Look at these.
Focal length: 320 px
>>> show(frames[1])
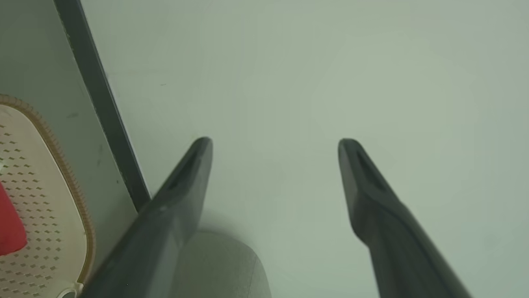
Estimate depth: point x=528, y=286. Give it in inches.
It's roughly 30.7 inches from the lens.
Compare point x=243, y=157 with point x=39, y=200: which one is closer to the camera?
Looks like point x=39, y=200.
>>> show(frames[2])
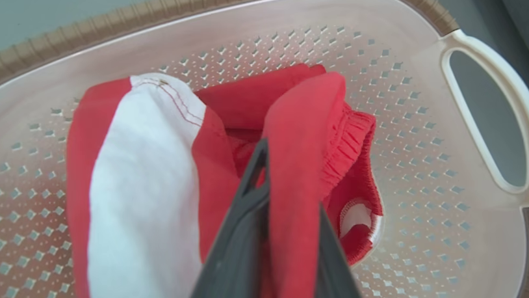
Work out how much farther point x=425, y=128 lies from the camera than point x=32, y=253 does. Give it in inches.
1.2 inches more distance.
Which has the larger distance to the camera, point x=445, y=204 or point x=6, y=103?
Point x=445, y=204, by depth.
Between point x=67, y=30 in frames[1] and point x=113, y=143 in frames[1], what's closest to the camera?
Point x=67, y=30 in frames[1], I think.
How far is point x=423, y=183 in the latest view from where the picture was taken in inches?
That's 9.3 inches.
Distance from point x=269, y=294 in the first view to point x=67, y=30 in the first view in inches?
approx 30.3 inches
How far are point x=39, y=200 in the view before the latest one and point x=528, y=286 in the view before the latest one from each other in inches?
Just about 43.5 inches.
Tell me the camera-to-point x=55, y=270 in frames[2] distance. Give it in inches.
It's roughly 7.9 inches from the lens.
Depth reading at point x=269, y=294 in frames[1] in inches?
33.1 inches or so.
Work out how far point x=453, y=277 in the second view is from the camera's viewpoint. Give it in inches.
It's 7.6 inches away.
